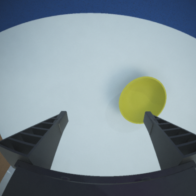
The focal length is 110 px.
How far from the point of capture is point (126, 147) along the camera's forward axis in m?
0.28

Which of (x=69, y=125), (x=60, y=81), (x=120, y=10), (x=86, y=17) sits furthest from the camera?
(x=120, y=10)

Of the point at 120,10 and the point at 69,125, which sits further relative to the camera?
the point at 120,10

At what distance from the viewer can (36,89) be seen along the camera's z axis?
23.2 centimetres

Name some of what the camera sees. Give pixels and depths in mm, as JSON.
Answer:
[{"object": "bowl", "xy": [142, 99], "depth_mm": 222}]

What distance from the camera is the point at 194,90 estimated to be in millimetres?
207

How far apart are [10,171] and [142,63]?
7.321ft

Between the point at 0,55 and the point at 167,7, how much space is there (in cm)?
114.0

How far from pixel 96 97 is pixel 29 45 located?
19.9cm

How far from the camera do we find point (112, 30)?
179 mm

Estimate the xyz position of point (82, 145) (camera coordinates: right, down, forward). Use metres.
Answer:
(-0.046, 0.134, 0.286)

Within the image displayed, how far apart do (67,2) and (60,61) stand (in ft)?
2.69

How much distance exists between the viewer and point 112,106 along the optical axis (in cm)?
23.7

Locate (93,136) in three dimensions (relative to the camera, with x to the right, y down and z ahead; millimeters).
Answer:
(-13, 100, 271)

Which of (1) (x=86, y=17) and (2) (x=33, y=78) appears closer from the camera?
(1) (x=86, y=17)

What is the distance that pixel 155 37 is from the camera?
0.17 m

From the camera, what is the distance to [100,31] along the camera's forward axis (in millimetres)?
181

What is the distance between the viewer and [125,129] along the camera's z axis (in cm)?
25.8
